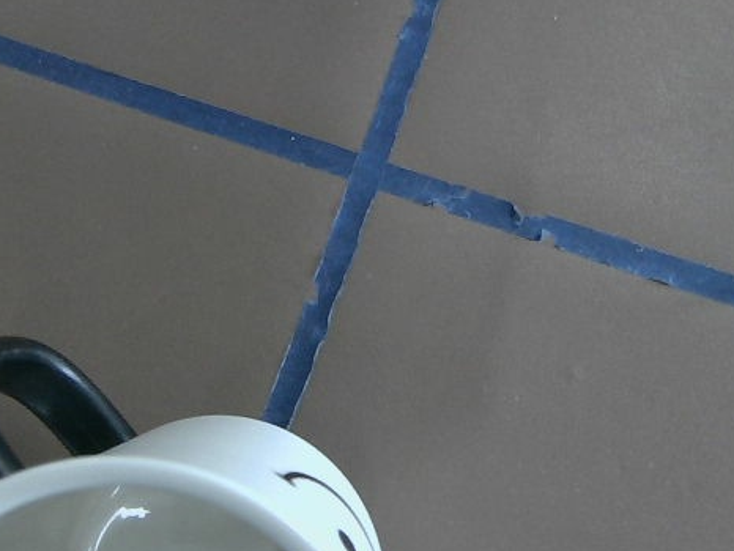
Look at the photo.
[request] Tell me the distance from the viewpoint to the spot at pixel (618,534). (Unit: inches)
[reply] Its depth is about 8.7 in.
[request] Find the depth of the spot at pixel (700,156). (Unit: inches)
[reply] About 9.5 in from the camera.
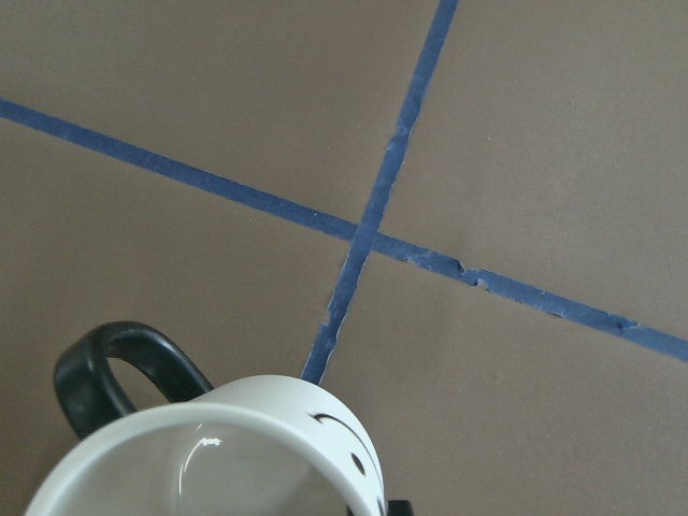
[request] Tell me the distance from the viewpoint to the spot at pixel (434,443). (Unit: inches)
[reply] Its depth is about 8.9 in.
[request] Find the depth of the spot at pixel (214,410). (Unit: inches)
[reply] About 5.2 in from the camera.
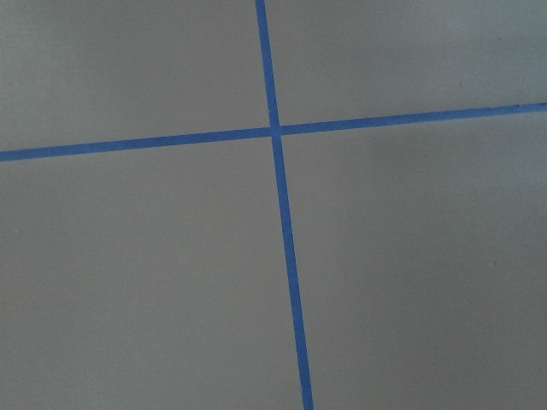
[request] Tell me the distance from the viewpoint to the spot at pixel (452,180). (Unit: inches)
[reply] Its depth is about 16.0 in.
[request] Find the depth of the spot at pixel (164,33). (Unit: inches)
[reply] About 15.7 in from the camera.
